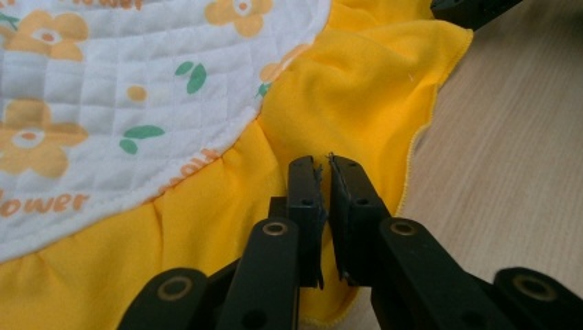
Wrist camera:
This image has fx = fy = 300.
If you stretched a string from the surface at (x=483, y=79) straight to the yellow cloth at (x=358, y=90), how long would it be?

8.7cm

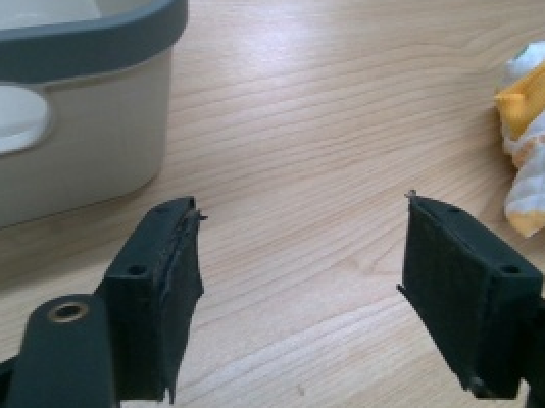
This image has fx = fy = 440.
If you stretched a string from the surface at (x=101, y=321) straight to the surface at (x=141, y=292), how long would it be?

0.8cm

